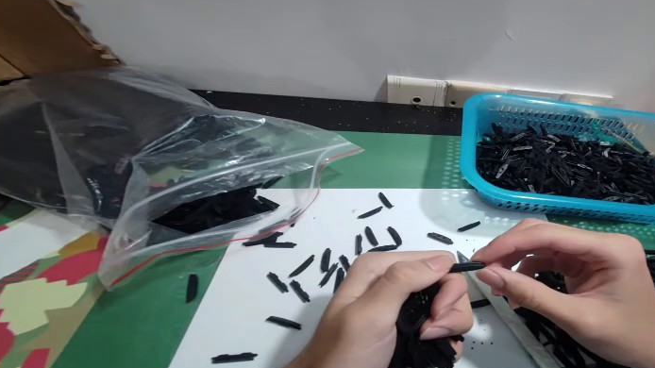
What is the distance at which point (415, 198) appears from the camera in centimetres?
31.0

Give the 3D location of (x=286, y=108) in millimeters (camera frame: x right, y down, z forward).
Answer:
(-51, -135, 456)

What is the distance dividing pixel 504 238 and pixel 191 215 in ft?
0.84

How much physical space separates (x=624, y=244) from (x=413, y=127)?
313 millimetres

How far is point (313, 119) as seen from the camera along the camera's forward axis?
0.43 m

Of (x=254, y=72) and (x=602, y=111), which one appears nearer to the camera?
(x=602, y=111)

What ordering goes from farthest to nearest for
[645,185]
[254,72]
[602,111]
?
[254,72]
[602,111]
[645,185]

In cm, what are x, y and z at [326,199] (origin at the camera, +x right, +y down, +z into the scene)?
(0.0, 2.0, 32.6)

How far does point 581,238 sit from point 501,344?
0.454 feet

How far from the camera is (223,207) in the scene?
312mm

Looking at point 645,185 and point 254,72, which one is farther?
point 254,72

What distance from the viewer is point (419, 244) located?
10.72 inches

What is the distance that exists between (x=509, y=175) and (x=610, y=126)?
20.4 cm

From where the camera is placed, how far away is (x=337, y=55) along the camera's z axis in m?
0.39

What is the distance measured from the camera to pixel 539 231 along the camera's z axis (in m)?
0.14

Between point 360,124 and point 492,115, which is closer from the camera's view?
point 492,115

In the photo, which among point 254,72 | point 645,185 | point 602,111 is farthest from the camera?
point 254,72

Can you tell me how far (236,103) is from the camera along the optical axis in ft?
1.57

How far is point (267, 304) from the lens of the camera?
0.26m

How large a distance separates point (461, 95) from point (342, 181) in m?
0.25

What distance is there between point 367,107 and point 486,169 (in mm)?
230

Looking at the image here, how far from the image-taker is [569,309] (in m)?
0.13

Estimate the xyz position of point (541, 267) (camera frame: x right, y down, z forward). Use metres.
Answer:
(0.145, 0.082, 0.182)
